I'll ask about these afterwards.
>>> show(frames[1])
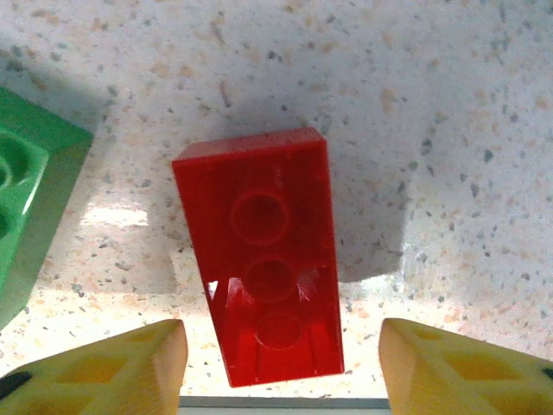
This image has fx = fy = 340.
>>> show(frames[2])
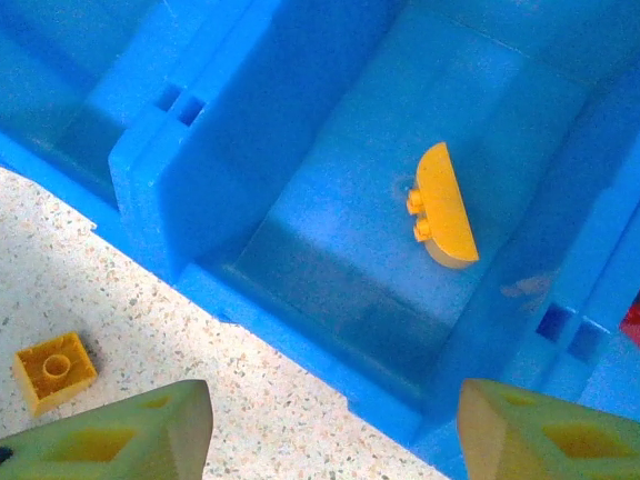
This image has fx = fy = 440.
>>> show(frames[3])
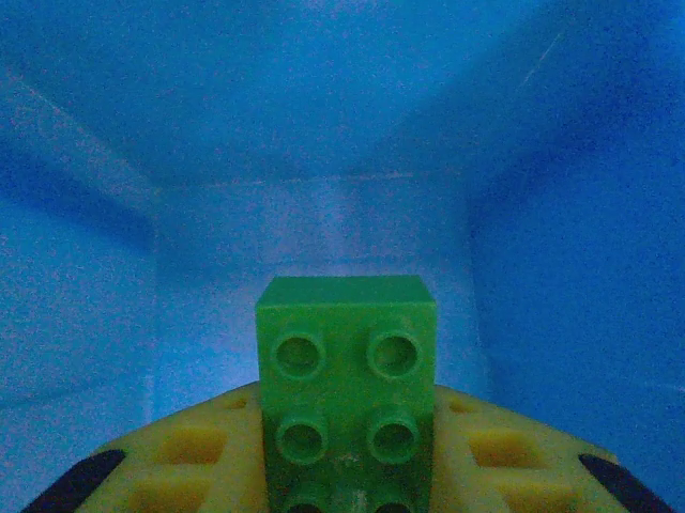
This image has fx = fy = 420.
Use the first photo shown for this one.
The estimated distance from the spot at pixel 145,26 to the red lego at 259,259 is 60 mm.
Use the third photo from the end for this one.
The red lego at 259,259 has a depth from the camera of 81 mm.
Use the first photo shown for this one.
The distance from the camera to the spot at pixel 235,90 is 84 mm.
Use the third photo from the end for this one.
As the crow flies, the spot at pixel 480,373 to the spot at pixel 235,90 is 85 mm.
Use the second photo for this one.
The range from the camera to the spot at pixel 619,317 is 128 mm.
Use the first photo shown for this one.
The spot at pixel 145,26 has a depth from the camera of 77 mm.
